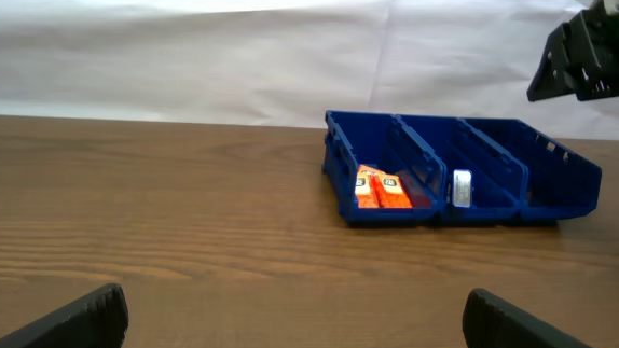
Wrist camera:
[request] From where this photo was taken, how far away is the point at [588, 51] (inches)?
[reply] The point at [588, 51] sits about 12.7 in away.
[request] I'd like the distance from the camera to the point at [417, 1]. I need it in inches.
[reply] Its depth is about 21.3 in.
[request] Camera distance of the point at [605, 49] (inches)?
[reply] About 12.5 in.
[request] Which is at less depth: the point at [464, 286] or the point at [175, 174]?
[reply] The point at [464, 286] is nearer.
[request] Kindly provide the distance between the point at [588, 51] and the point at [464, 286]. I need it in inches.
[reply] It's about 9.3 in.
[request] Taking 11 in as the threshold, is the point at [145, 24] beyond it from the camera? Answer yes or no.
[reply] Yes
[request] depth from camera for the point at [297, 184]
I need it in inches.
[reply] Roughly 18.0 in.
